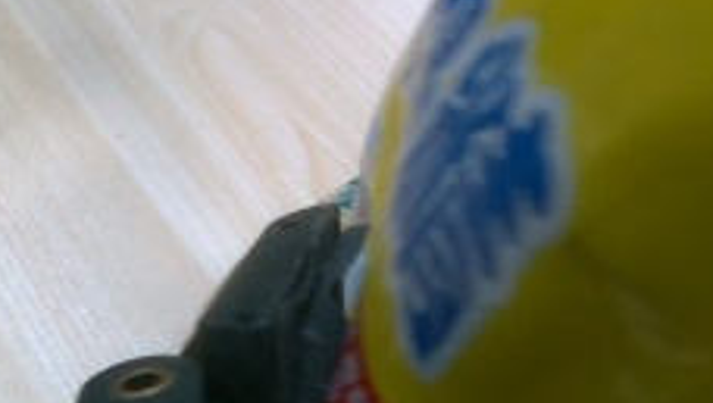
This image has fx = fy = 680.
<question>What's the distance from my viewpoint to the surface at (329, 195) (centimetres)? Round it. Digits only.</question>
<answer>25</answer>
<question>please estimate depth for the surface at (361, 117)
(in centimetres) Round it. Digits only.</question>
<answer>29</answer>
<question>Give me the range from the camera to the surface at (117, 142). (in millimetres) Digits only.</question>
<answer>242</answer>
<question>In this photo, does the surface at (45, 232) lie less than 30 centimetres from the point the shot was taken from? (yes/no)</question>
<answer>Yes.</answer>
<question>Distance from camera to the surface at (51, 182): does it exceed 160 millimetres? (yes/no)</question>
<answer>Yes.</answer>
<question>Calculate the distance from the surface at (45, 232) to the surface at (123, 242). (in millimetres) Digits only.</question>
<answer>21</answer>
